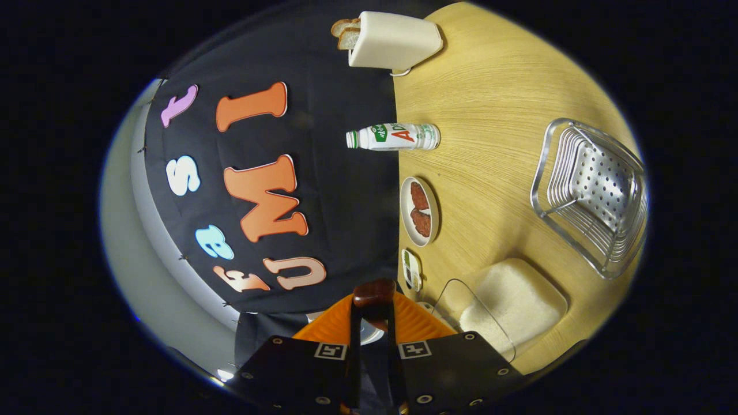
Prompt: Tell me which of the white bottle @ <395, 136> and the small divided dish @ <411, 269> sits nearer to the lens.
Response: the white bottle

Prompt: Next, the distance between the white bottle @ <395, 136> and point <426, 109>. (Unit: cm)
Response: roughly 14.6 centimetres

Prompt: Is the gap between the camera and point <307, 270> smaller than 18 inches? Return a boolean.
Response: false

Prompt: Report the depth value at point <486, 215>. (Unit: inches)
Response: roughly 10.7 inches

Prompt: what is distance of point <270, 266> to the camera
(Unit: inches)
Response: roughly 32.8 inches

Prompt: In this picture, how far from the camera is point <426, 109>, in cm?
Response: roughly 36.7 centimetres

